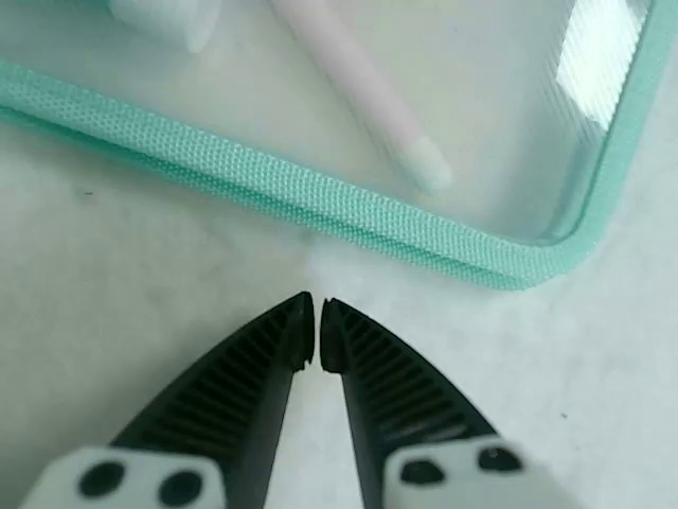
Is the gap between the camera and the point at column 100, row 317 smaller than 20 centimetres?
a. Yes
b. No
a
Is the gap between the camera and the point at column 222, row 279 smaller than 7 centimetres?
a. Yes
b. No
b
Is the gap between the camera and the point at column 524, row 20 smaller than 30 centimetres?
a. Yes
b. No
a
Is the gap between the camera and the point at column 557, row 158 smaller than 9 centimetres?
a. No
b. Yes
a
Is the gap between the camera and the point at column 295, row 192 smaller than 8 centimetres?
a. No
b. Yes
a
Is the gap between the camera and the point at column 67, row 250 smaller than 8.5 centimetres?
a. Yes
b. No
b
